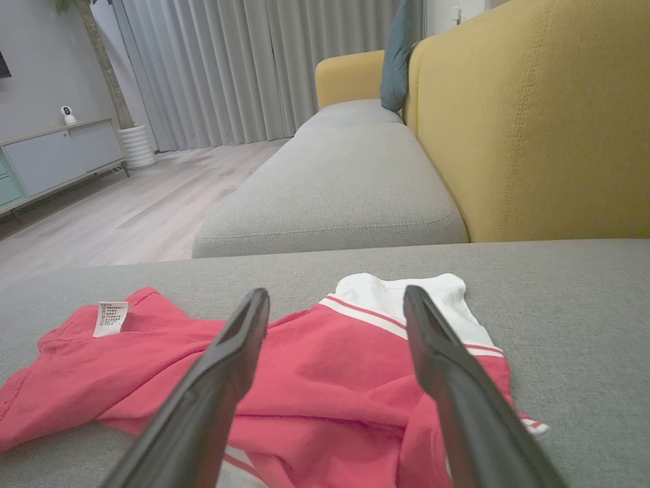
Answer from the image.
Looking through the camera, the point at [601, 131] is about 442 mm away.
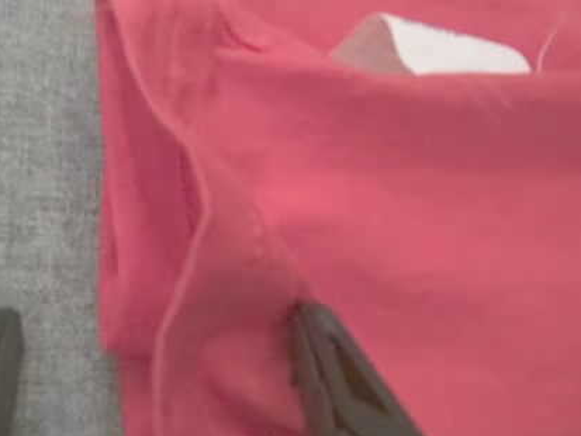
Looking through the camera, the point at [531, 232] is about 131 mm away.
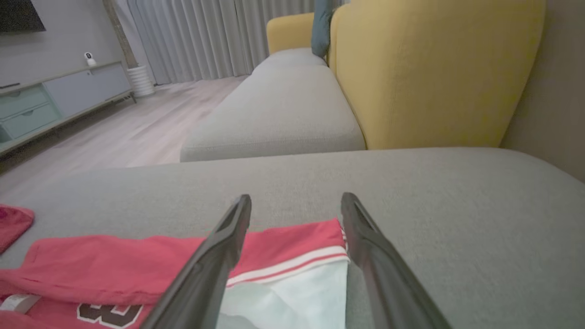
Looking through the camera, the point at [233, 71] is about 3536 mm away.
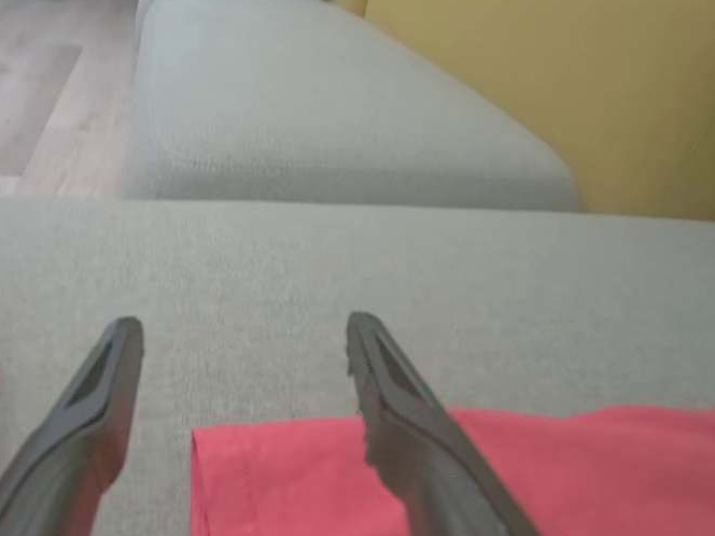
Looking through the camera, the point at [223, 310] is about 280 mm away.
